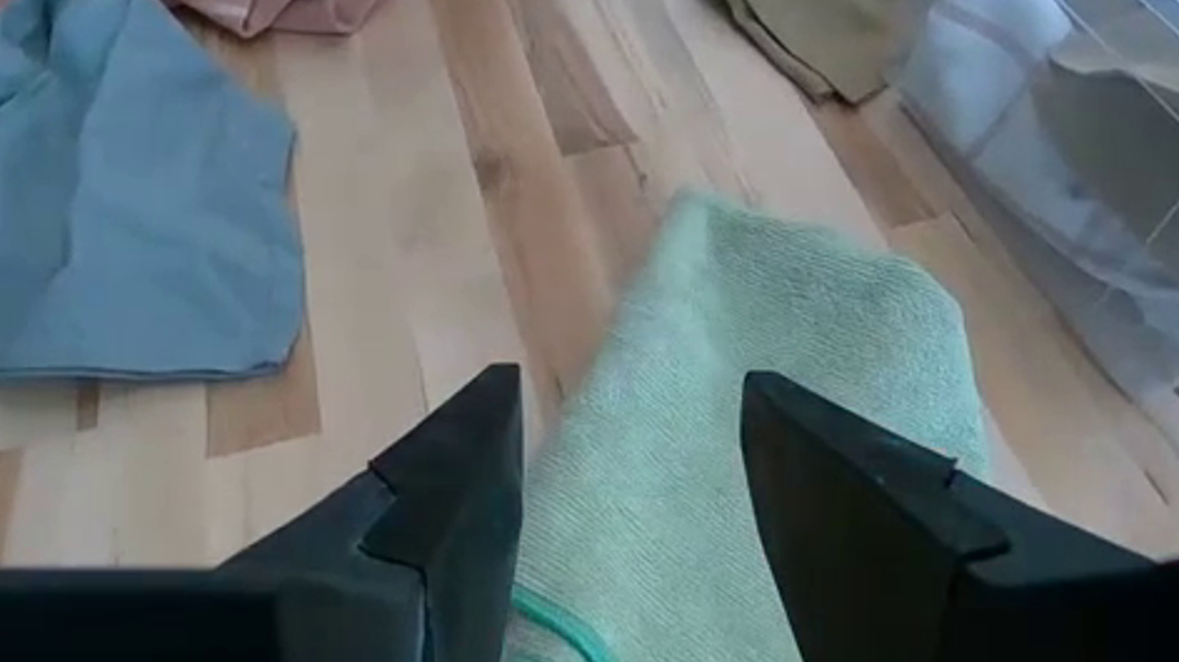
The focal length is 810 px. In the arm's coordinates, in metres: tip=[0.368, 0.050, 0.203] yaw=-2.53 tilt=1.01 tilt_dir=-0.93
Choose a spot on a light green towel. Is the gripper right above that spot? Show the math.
Light green towel: at (650, 620)
Going straight down, the gripper lands at: (621, 648)
Gap right in the picture ≈ 0.009 m
Gap up in the picture ≈ 0.009 m
Picture right, in the arm's axes = (cos(yaw), sin(yaw)) = (cos(-2.53), sin(-2.53)) = (-0.819, -0.574)
Picture up, in the arm's axes = (-sin(yaw), cos(yaw)) = (0.574, -0.819)
Move = gap right × picture right + gap up × picture up = 0.009 × (-0.819, -0.574) + 0.009 × (0.574, -0.819) = (-0.002, -0.013) m
New position = tip + move = (0.368, 0.050) + (-0.002, -0.013) = (0.366, 0.037) m
Length of the move = √((-0.002)² + (-0.013)²) = 0.013 m
Lined up (within 0.02 m)? 0.013 < 0.02, so yes
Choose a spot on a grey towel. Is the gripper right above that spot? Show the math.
Grey towel: at (66, 156)
Going straight down, the gripper lands at: (621, 648)
Gap right in the picture ≈ -0.244 m
Gap up in the picture ≈ 0.208 m
Picture right, in the arm's axes = (cos(yaw), sin(yaw)) = (cos(-2.53), sin(-2.53)) = (-0.819, -0.574)
Picture up, in the arm's axes = (-sin(yaw), cos(yaw)) = (0.574, -0.819)
Move = gap right × picture right + gap up × picture up = -0.244 × (-0.819, -0.574) + 0.208 × (0.574, -0.819) = (0.319, -0.030) m
New position = tip + move = (0.368, 0.050) + (0.319, -0.030) = (0.687, 0.020) m
Length of the move = √(0.319² + (-0.030)²) = 0.320 m
Lined up (within 0.02 m)? 0.320 ≥ 0.02, so no
